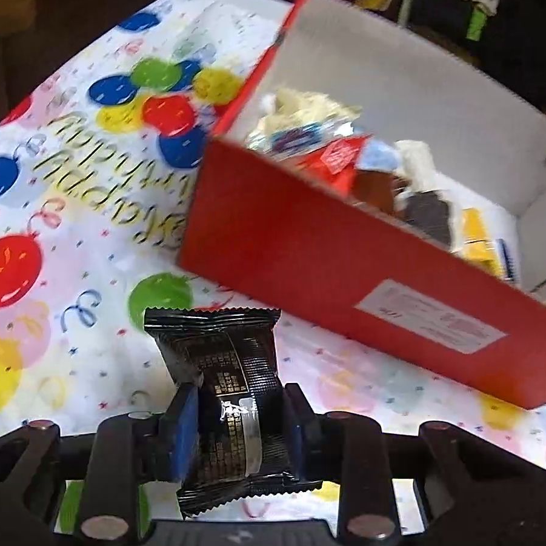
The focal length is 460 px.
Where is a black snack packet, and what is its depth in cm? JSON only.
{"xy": [221, 351], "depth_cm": 15.9}
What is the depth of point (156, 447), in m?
0.10
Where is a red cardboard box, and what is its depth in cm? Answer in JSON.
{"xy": [268, 233], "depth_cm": 21.5}
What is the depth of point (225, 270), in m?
0.26
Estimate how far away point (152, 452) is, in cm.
9.6
